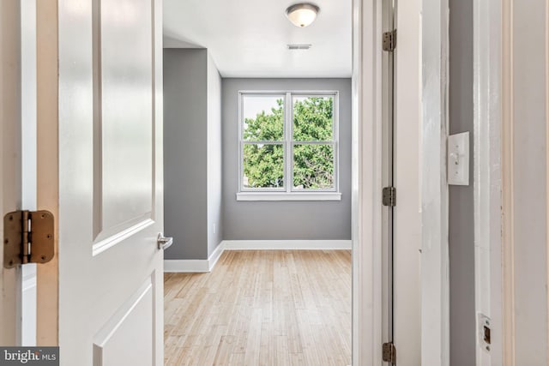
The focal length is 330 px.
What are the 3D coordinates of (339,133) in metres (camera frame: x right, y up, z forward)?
(0.99, 0.76, 5.08)

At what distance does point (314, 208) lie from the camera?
506 cm

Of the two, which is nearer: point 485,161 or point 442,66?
point 485,161

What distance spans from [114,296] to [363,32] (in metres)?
1.47

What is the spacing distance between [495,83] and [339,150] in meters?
4.59

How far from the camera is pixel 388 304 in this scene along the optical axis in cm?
157

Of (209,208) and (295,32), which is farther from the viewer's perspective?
(209,208)

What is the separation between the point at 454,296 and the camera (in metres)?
0.71

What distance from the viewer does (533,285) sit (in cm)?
50

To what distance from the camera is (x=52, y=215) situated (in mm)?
579

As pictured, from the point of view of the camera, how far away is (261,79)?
5.00 m

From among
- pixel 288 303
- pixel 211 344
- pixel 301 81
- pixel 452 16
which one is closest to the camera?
pixel 452 16

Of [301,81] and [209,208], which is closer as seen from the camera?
[209,208]

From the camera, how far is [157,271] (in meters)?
1.23

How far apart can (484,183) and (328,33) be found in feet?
10.8

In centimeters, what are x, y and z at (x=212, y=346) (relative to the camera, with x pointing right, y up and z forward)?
(-41, -108, 219)

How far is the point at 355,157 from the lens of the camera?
164 centimetres

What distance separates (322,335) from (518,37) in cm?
224

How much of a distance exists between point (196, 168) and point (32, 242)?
3429 mm

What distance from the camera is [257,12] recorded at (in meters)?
3.01

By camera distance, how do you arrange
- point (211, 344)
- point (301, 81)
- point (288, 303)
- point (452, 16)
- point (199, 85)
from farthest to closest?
point (301, 81)
point (199, 85)
point (288, 303)
point (211, 344)
point (452, 16)

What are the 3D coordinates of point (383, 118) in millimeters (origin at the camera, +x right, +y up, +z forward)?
(518, 305, 1575)

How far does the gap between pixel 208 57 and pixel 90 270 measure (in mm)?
3666
